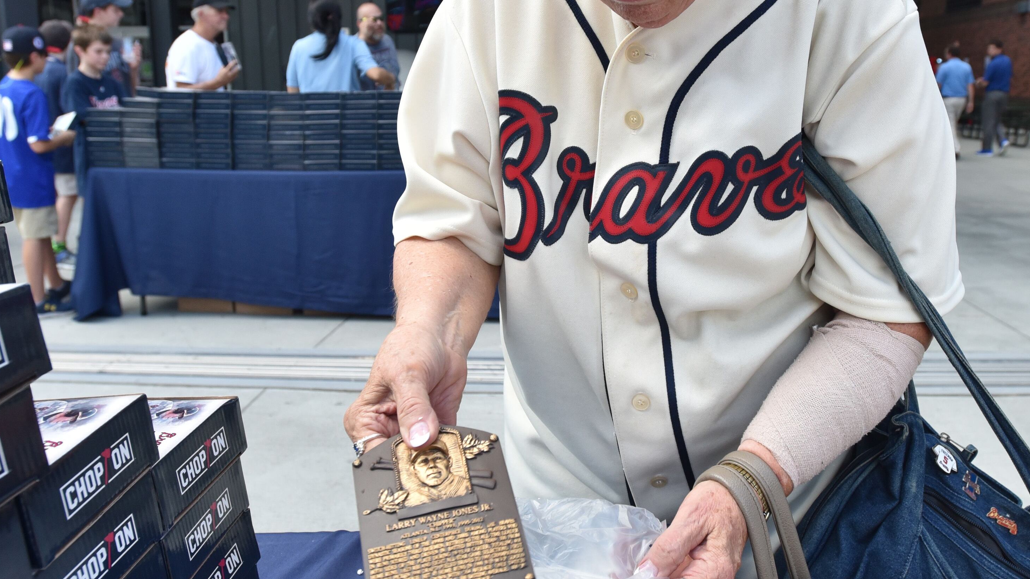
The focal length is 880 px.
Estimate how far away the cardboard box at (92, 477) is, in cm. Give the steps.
Endpoints: (41, 400), (41, 568)
True size ≈ 15.0 cm
Size in pixels = 568 - 400 = 168 px
Distance = focal length · true size / size in pixels = 880 · 15.0 / 168 = 78.6 cm
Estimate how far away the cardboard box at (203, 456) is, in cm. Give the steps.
Endpoints: (164, 398), (164, 531)
True size ≈ 15.1 cm
Size in pixels = 531 - 398 = 133 px
Distance = focal length · true size / size in pixels = 880 · 15.1 / 133 = 99.9 cm
